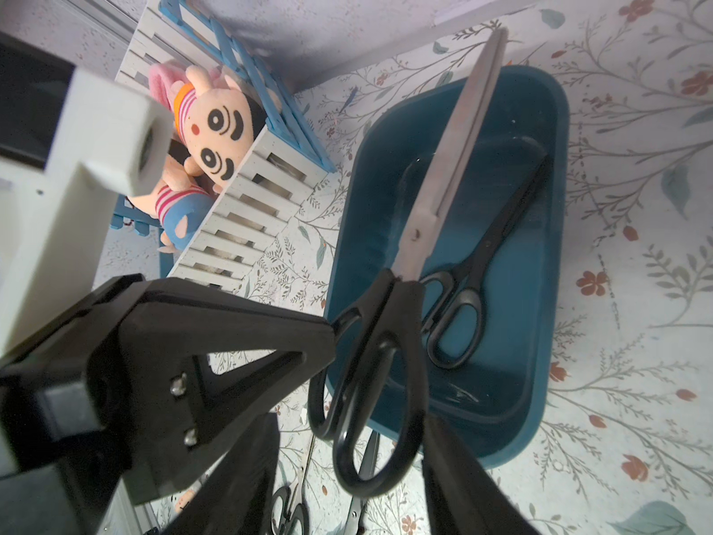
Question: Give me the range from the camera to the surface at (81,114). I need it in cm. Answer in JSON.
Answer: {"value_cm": 9}

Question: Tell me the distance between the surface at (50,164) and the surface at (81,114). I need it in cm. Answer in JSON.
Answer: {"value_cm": 2}

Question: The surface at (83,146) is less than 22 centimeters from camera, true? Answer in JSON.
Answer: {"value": true}

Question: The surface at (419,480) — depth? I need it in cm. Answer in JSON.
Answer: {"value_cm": 25}

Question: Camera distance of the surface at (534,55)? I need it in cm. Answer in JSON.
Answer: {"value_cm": 27}

